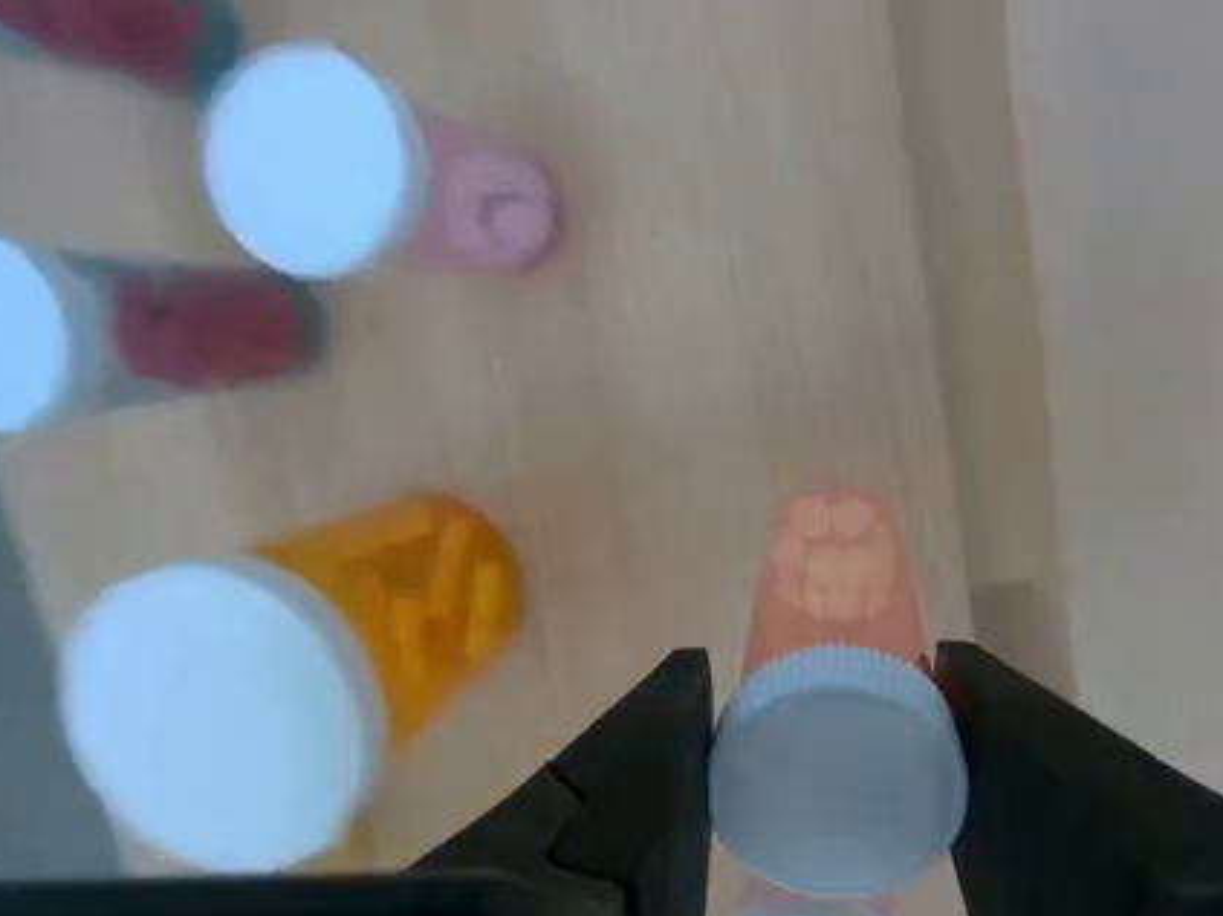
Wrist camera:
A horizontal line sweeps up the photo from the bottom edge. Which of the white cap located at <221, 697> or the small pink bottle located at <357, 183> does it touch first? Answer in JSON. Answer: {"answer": "the white cap"}
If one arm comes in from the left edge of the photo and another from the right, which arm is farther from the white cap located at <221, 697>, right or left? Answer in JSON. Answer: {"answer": "right"}
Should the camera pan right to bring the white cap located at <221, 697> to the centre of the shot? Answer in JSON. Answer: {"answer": "no"}
